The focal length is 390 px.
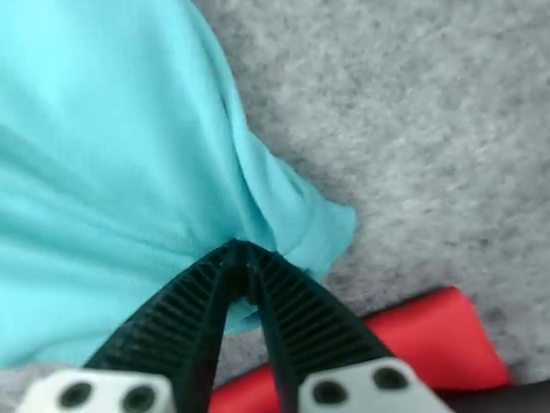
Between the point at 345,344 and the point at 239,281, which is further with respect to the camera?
the point at 239,281

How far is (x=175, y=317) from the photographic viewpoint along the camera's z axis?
0.314ft

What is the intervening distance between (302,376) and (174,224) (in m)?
0.07

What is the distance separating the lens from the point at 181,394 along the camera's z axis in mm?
77

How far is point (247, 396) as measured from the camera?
0.494 ft

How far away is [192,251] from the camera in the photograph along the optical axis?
0.435 ft

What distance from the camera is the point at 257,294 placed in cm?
11.3

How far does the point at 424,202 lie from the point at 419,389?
57 millimetres

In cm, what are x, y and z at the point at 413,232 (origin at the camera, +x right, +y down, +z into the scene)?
(4.4, 0.9, 12.0)

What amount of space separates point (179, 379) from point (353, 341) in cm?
3.9

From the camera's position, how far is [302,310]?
9.8cm

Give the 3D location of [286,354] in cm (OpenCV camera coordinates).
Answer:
(0.4, 3.3, 8.6)

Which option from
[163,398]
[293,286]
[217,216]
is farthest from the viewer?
[217,216]

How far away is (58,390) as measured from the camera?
0.07m

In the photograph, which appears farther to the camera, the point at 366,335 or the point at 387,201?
the point at 387,201

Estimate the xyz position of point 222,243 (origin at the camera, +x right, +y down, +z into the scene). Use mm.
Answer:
(-16, 14, 131)

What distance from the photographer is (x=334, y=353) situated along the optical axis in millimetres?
85

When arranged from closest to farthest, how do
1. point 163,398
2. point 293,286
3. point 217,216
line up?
1. point 163,398
2. point 293,286
3. point 217,216

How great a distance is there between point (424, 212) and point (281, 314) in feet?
0.18

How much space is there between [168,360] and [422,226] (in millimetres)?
81

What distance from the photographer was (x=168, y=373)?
8.1cm

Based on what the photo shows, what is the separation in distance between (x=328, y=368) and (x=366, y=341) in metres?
0.01
